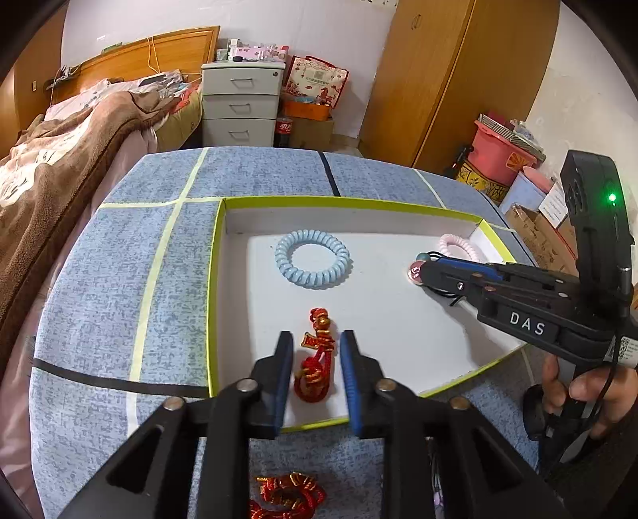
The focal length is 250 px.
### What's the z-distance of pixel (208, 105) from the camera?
35.3 inches

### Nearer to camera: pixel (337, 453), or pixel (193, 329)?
pixel (337, 453)

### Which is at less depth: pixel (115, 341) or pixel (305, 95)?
pixel (115, 341)

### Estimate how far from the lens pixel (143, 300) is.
5.2 inches

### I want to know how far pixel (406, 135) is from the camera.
38.2 inches

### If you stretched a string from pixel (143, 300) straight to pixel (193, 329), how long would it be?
1.7 inches

